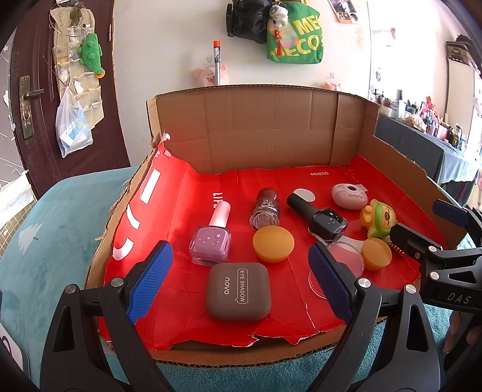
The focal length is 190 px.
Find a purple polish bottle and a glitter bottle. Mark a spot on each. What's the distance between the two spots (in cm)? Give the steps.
Purple polish bottle: at (213, 240), depth ~ 16.1 cm
Glitter bottle: at (265, 209), depth ~ 18.5 cm
Offset in the image plane ~ 5.6 cm
Depth offset = 18.5 - 16.1 = 2.4 cm
Distance = sqrt(offset in the image plane**2 + depth offset**2) = sqrt(5.6**2 + 2.4**2) = 6.1 cm
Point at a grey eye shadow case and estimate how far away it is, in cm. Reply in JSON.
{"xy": [238, 291], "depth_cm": 12.1}
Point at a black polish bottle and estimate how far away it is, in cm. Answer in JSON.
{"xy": [319, 219], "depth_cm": 17.6}
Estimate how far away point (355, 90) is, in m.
0.951
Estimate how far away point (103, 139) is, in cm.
86.5
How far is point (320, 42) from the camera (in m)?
0.678
